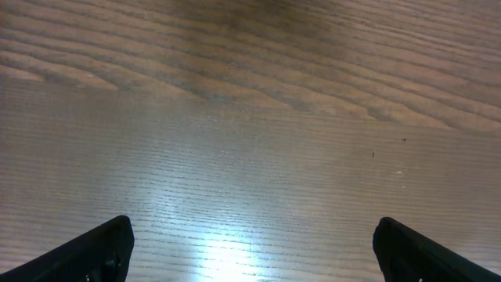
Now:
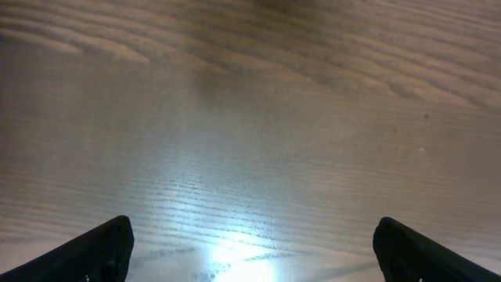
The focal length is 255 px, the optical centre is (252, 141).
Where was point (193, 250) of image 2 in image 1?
[170, 280]
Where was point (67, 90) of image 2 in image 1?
[29, 120]
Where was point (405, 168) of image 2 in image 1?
[384, 191]
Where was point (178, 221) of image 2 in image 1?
[154, 252]
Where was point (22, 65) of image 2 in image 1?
out of view
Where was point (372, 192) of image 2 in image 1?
[350, 215]
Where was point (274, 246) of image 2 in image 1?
[253, 273]
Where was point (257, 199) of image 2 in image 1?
[235, 227]
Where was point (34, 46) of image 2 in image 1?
out of view
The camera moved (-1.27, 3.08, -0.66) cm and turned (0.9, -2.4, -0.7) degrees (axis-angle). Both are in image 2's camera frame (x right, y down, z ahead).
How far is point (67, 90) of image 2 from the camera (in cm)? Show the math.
Same point in image 1: (29, 120)
Lens distortion: small
Corrected for the turn = (29, 120) rotated by (-0.9, 2.4, 0.7) degrees = (48, 122)
Shift in y = 122 - 90 = 32 px
Pixels from centre = 122 - 141 = -19 px
Depth = (focal length * move down - pixels from centre * move ahead) / shift = (255 * 3.08 - (-19) * (-0.66)) / 32 = (785.4 - 12.54) / 32 = 772.86 / 32 = 24.2 cm
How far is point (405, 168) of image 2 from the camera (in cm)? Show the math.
Same point in image 1: (384, 191)
Lens distortion: small
Corrected for the turn = (384, 191) rotated by (-0.9, 2.4, 0.7) degrees = (398, 198)
Shift in y = 198 - 168 = 30 px
Pixels from centre = 198 - 141 = 57 px
Depth = (focal length * move down - pixels from centre * move ahead) / shift = (255 * 3.08 - 57 * (-0.66)) / 30 = (785.4 - (-37.62)) / 30 = 823.02 / 30 = 27.4 cm
